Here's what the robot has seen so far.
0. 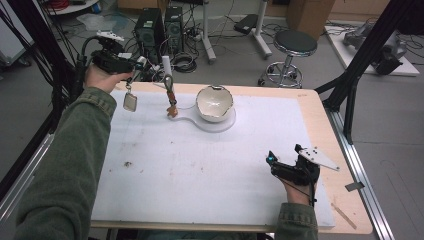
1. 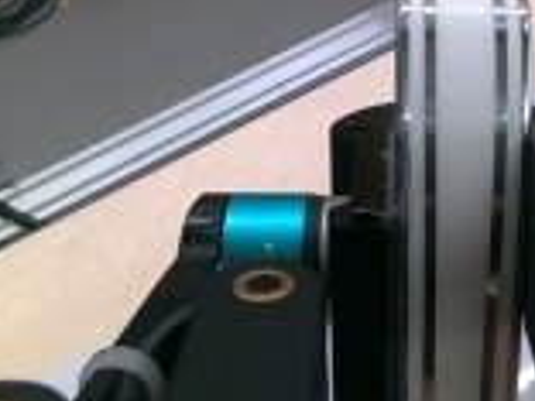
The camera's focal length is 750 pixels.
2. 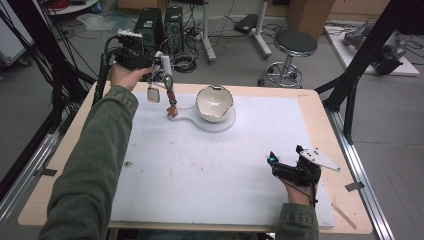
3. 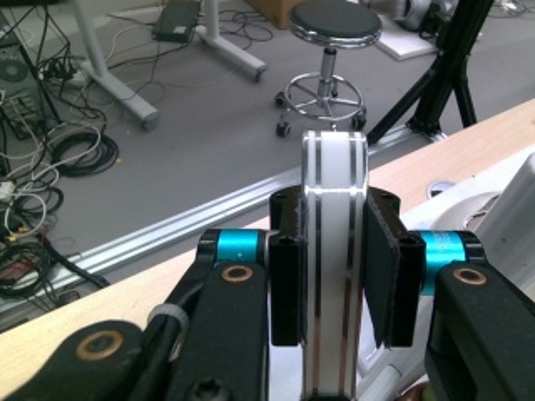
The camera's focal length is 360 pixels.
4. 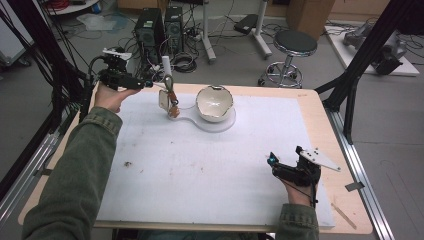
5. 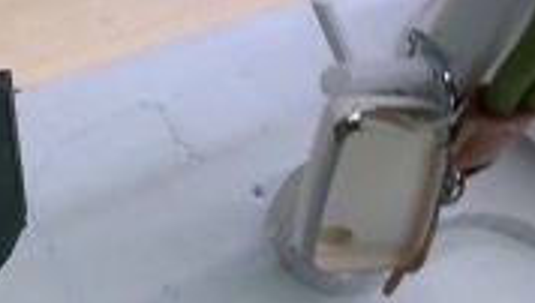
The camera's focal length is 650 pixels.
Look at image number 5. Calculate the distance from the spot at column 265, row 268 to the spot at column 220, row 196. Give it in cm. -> That's roughly 3.7 cm.
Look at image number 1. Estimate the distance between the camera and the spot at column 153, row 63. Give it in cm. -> About 130.5 cm.
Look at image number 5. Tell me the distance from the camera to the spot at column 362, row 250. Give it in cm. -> Maybe 21.4 cm.
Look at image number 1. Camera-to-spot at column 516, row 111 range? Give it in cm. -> The depth is 8.6 cm.
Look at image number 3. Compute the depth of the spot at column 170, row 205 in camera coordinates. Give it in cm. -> Looks like 123.3 cm.
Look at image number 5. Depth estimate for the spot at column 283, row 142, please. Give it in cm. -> Its depth is about 31.5 cm.
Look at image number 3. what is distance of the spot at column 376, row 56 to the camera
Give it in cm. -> Maybe 196.7 cm.
